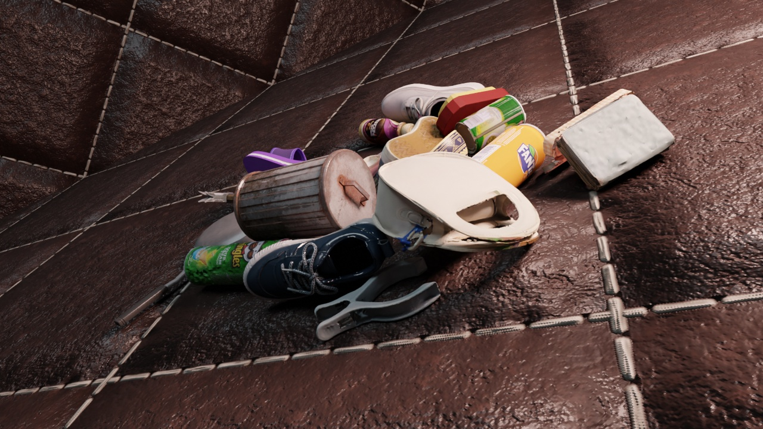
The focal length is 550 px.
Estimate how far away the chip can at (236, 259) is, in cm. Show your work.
Opposite edges: (183, 271), (283, 240)
Actual span parallel to the image plane ≈ 17.1 cm
Span in the image = sqrt((283 - 183)^2 + (271 - 240)^2) = 105 px
Distance from the camera = focal length * actual span / span in the image = 550 * 17.1 / 105 = 89.6 cm
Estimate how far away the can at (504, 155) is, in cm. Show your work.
Opposite edges: (494, 171), (541, 130)
Actual span parallel to the image plane ≈ 9.7 cm
Span in the image = sqrt((541 - 494)^2 + (171 - 130)^2) = 62 px
Distance from the camera = focal length * actual span / span in the image = 550 * 9.7 / 62 = 86.0 cm
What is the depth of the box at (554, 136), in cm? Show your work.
Opposite edges: (623, 88), (542, 172)
Actual span parallel to the image plane ≈ 18.0 cm
Span in the image = sqrt((623 - 542)^2 + (172 - 88)^2) = 117 px
Distance from the camera = focal length * actual span / span in the image = 550 * 18.0 / 117 = 84.6 cm
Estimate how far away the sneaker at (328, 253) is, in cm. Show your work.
Opposite edges: (244, 284), (392, 246)
Actual span parallel to the image plane ≈ 21.0 cm
Span in the image = sqrt((392 - 244)^2 + (284 - 246)^2) = 153 px
Distance from the camera = focal length * actual span / span in the image = 550 * 21.0 / 153 = 75.5 cm
